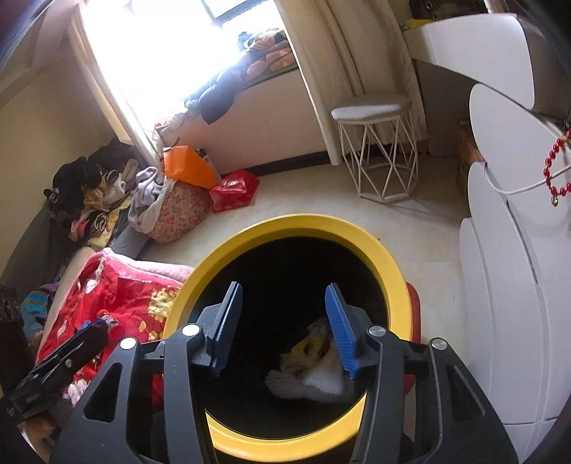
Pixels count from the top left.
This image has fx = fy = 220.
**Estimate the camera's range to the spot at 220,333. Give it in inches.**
About 3.0 in

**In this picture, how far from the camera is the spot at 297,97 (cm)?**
About 107.2 cm

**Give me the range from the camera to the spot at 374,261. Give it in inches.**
About 7.4 in

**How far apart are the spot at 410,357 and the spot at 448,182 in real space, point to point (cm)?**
About 111.6 cm

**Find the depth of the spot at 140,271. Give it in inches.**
About 15.6 in

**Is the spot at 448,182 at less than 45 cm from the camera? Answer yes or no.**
No

